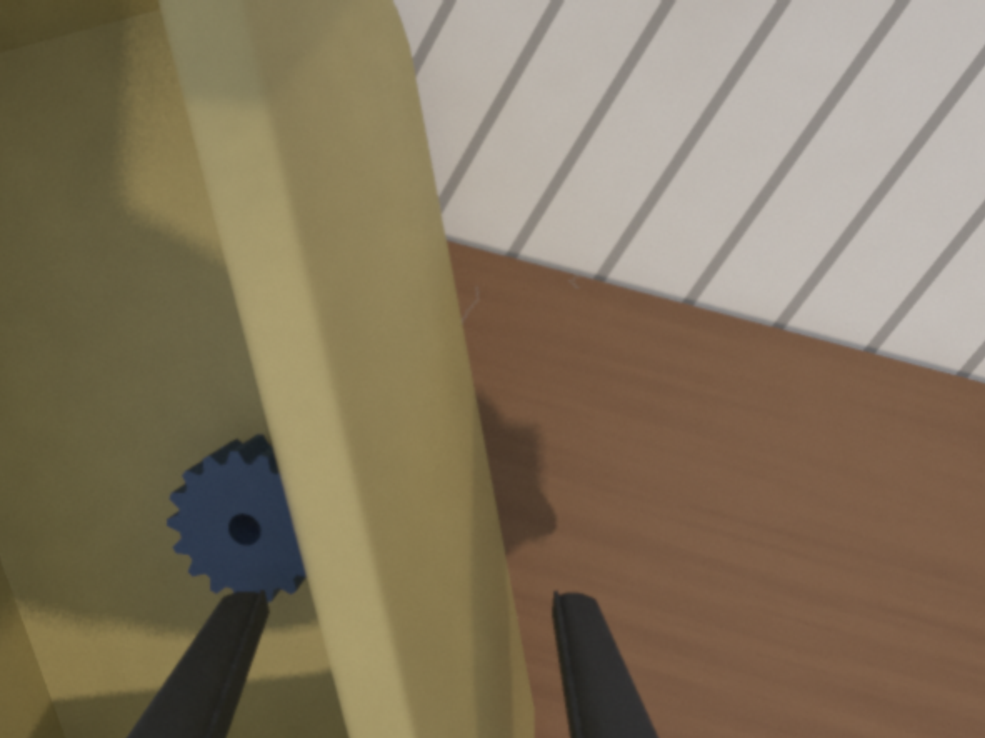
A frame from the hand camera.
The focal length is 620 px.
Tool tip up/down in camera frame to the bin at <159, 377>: up
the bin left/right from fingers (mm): left: 54
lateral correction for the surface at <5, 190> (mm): left: 81
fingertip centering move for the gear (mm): left: 36, up: 4
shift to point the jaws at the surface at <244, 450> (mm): left: 33, up: 20
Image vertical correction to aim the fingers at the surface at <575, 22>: up
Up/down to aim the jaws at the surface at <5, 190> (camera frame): up
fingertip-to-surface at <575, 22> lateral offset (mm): right: 30
